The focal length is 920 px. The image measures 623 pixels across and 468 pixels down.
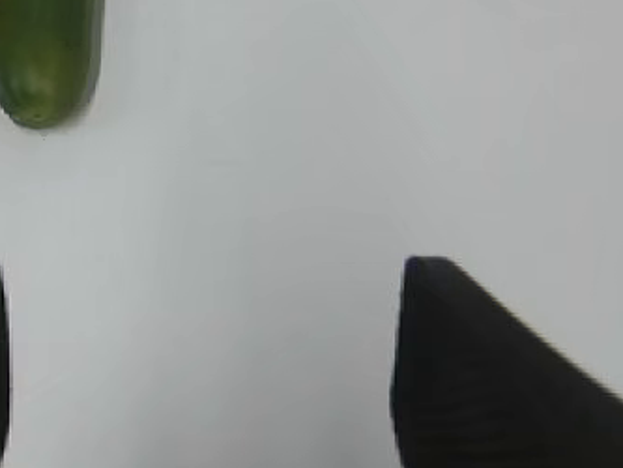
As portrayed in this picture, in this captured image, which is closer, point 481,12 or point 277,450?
point 277,450

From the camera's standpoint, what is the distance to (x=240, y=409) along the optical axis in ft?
1.146

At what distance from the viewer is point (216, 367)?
1.164ft

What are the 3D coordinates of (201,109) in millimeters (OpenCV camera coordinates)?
(-49, -56, 408)

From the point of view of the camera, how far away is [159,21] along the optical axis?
42.9 cm

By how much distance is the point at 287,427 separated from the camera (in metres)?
0.349

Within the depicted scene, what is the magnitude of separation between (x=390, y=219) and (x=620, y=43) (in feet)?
0.520

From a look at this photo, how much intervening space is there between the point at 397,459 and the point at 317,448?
0.096ft

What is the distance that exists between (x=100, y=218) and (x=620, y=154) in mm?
232

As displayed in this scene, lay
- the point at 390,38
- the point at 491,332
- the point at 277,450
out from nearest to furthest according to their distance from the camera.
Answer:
the point at 491,332
the point at 277,450
the point at 390,38

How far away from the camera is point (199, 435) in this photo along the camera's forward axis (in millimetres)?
343

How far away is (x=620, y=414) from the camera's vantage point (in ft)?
0.289

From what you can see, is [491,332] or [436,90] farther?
[436,90]

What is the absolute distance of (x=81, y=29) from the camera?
381 mm

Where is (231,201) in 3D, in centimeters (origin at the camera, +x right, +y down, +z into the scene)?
(-3.4, -1.4, 38.8)

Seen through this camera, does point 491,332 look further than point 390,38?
No

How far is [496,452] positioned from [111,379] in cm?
27.3

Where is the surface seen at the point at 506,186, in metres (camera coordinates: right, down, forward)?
(0.084, -0.021, 0.412)

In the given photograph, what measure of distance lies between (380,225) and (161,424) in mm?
122

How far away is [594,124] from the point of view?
434mm

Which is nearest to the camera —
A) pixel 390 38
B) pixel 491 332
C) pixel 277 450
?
pixel 491 332

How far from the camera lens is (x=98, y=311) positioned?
0.358 m

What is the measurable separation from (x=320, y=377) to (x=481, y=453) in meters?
0.266
